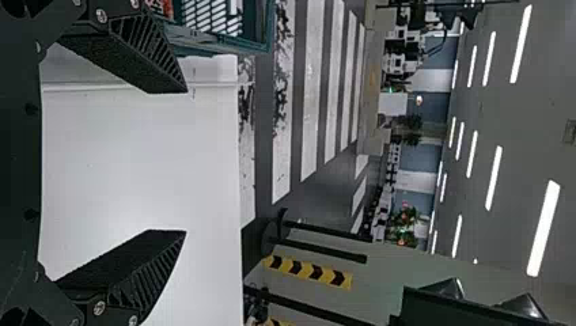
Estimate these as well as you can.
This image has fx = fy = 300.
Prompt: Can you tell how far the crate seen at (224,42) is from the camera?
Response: 32.0 centimeters

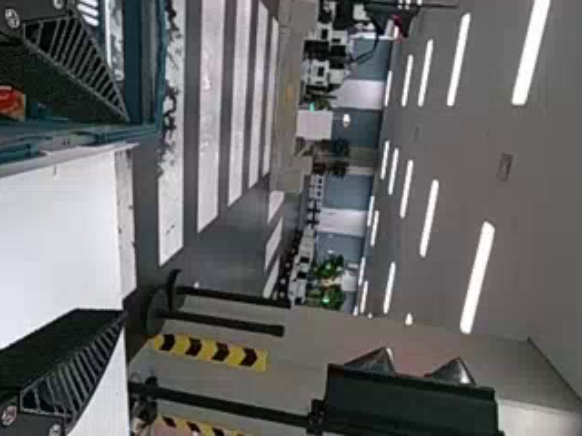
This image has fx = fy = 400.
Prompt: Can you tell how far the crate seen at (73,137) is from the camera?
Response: 29.7 centimeters

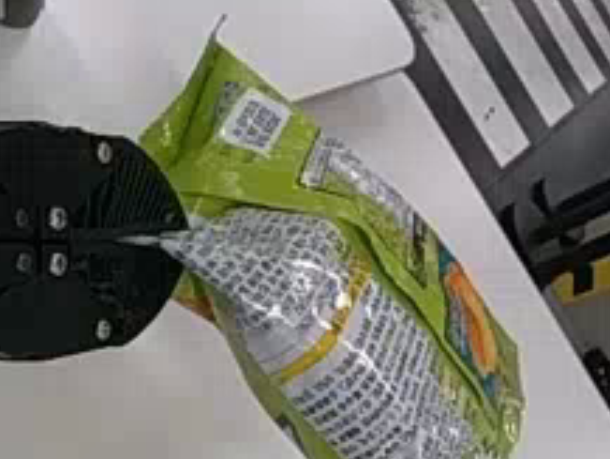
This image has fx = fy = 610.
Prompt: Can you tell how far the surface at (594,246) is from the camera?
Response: 134.0 centimeters

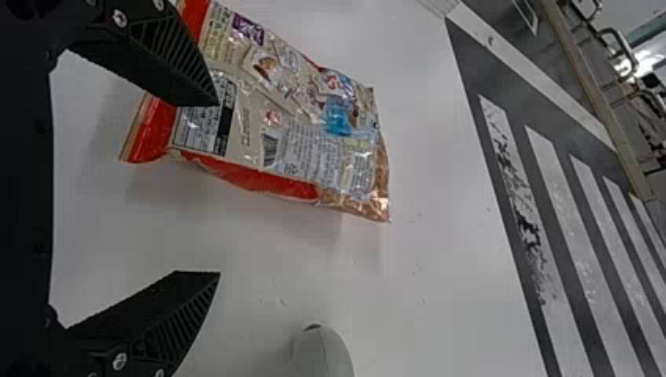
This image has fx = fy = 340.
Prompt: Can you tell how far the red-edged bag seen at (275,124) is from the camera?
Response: 27.2 centimeters

